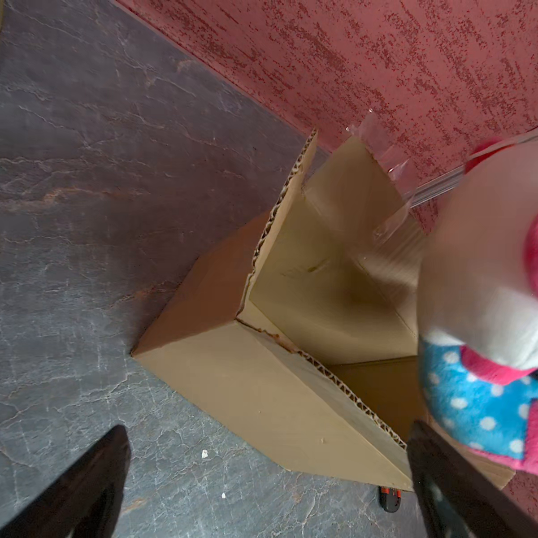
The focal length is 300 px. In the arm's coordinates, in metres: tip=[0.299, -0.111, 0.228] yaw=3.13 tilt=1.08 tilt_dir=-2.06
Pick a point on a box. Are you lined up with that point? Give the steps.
Box: pixel (252, 335)
Spot straight below the gripper: (85, 429)
Gap right in the picture ≈ 0.031 m
Gap up in the picture ≈ 0.044 m
Picture right, in the arm's axes = (cos(yaw), sin(yaw)) = (cos(3.13), sin(3.13)) = (-1.000, 0.012)
Picture up, in the arm's axes = (-sin(yaw), cos(yaw)) = (-0.012, -1.000)
Move = gap right × picture right + gap up × picture up = 0.031 × (-1.000, 0.012) + 0.044 × (-0.012, -1.000) = (-0.032, -0.044) m
Goal = tip + move = (0.299, -0.111) + (-0.032, -0.044) = (0.267, -0.155) m
Distance to move = √((-0.032)² + (-0.044)²) = 0.054 m
Lined up (within 0.02 m)? 0.054 ≥ 0.02, so no
